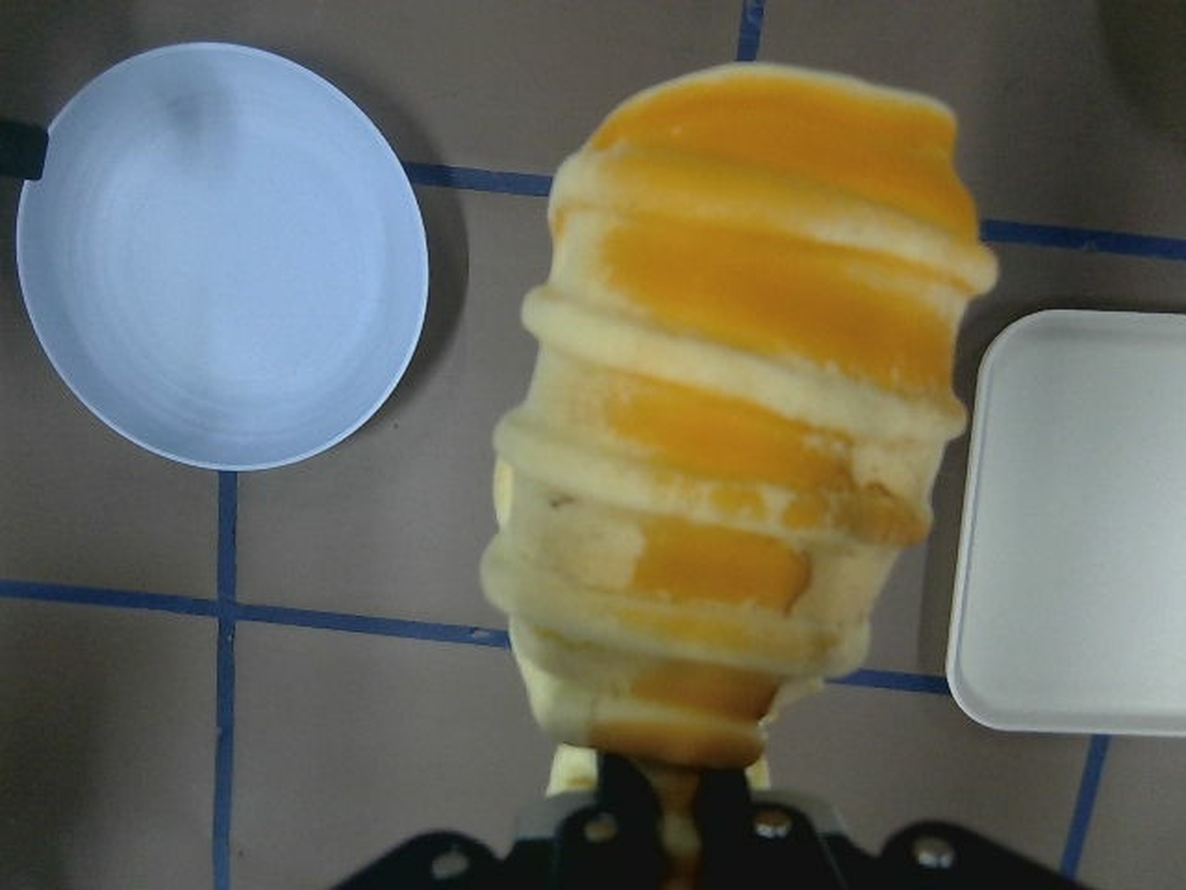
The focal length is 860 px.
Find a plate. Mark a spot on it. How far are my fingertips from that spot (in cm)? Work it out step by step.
Where the fingertips would meet: at (660, 755), depth ≈ 16.0 cm
Plate: at (225, 258), depth ≈ 43.5 cm
Ahead = object depth - fingertip depth = 43.5 - 16.0 = 27.5 cm
Right of the fingertips ≈ -20.0 cm
Down from the fingertips ≈ -15.2 cm
Straight-line distance = sqrt(ahead^2 + right^2 + down^2) = sqrt(27.5^2 + (-20.0)^2 + (-15.2)^2) = 37.2 cm
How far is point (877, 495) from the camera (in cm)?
11.3
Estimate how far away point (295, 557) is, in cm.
46.6
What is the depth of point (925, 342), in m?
0.111
